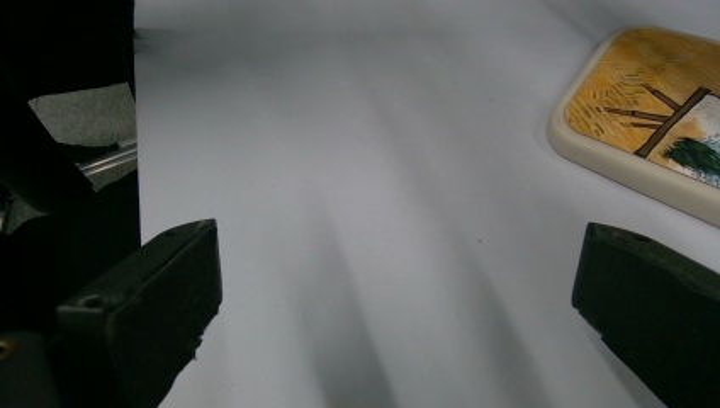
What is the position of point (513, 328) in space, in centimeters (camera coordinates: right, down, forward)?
(5.1, 4.2, 12.3)

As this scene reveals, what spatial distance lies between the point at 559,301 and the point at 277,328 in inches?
3.92

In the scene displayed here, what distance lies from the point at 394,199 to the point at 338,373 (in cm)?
7.0

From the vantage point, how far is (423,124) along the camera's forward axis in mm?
172

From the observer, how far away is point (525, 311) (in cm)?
12.4

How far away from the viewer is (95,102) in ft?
3.293

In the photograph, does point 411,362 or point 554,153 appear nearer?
point 411,362

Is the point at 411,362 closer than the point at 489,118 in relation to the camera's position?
Yes

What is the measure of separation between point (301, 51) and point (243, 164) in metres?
0.081

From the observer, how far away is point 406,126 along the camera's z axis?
0.173m

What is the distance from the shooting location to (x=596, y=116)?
0.472 ft

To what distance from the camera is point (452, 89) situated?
0.180m

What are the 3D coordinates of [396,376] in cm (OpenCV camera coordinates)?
(1.2, 5.7, 12.1)

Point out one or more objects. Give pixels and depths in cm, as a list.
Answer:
- case [652, 119]: 13.9 cm

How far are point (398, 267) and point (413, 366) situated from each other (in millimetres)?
35

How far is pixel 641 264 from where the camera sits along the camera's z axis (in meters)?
0.071

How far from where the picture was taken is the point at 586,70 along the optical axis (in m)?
0.160

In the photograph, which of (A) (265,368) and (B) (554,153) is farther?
(B) (554,153)
